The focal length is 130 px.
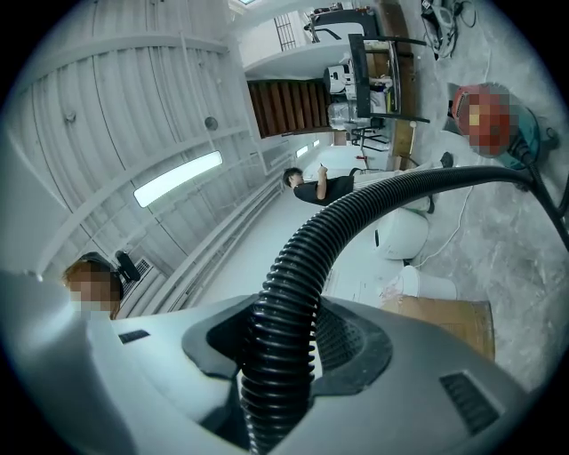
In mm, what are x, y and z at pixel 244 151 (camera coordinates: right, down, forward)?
(-851, -1562, 2436)

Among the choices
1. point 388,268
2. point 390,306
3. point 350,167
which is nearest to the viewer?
point 390,306

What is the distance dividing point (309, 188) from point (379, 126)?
2.31 metres

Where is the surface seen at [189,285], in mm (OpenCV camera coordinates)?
(-1293, 768, 1499)

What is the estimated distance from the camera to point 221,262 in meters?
2.00

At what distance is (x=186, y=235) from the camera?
167.7 cm

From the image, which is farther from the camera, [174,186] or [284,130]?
[284,130]

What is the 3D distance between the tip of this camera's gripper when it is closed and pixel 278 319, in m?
0.03

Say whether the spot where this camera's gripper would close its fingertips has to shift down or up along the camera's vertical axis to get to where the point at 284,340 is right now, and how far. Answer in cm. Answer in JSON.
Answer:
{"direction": "down", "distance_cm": 1.9}

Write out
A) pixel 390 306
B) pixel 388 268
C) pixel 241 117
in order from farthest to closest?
1. pixel 241 117
2. pixel 388 268
3. pixel 390 306

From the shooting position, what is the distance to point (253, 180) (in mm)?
2868

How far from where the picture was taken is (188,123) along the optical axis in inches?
52.02

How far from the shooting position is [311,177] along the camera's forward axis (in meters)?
3.85

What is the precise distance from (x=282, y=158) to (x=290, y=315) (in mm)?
3750

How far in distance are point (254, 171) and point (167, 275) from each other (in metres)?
2.55

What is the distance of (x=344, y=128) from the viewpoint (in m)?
2.38

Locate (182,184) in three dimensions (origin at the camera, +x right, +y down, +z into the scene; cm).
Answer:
(-140.3, -60.1, 151.3)

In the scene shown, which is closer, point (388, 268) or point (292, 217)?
point (388, 268)

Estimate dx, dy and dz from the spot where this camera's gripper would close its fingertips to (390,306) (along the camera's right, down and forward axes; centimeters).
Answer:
(51.7, 32.6, 39.6)

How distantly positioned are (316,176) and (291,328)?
4.20 metres

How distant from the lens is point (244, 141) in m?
2.38

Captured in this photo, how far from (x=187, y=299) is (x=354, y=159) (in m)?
6.35

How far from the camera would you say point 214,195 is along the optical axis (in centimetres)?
203.3

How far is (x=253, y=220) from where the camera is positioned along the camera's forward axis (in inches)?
105.96

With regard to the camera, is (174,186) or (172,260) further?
(172,260)

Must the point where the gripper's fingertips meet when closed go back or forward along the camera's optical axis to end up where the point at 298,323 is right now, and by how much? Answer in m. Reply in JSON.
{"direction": "back", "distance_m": 0.029}

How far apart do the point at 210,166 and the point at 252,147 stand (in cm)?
149.2
